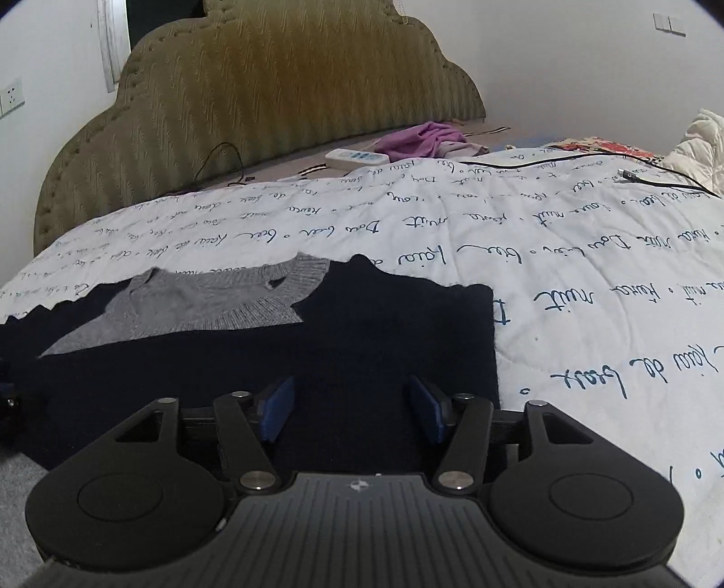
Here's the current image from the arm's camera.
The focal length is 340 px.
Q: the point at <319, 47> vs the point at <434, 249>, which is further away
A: That would be the point at <319, 47>.
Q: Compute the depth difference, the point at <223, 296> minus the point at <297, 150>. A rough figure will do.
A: My estimate is -81 centimeters.
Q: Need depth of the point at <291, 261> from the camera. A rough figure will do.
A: Estimated at 26 centimeters.
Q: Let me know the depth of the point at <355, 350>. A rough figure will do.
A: Somewhere near 16 centimeters.
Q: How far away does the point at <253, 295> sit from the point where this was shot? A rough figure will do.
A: About 22 centimeters from the camera.
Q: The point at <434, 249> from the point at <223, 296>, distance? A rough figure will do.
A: I'd say 16 centimeters.
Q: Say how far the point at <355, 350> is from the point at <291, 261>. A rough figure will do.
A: Somewhere around 12 centimeters.
